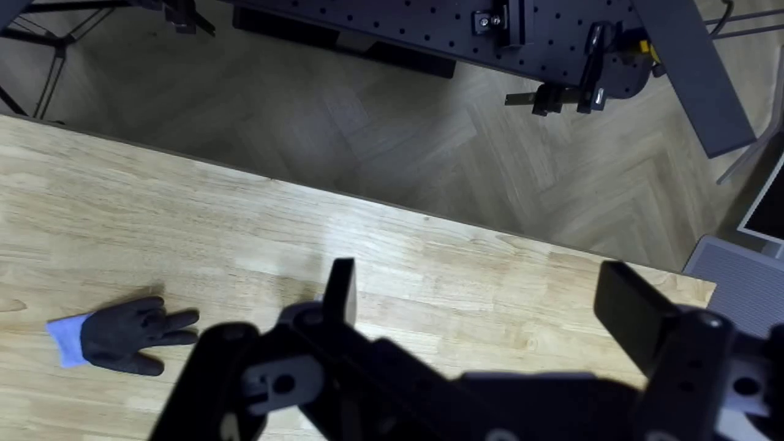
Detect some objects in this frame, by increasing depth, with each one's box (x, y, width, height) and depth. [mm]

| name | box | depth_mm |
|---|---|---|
| black and blue glove | [47, 296, 152, 79] | 621 |
| black metal stand | [0, 0, 133, 119] | 1085 |
| gray mesh chair | [684, 236, 100, 101] | 1422 |

